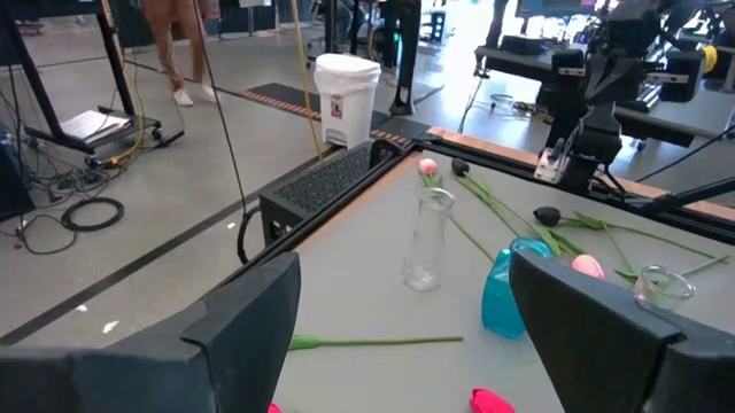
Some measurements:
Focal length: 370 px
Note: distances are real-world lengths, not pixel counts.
measured distance pixel (x=717, y=220) to pixel (x=656, y=380) = 91.7 cm
pixel (x=656, y=380) camera distance = 5.8 cm
viewer distance to pixel (x=717, y=220) = 72.1 cm
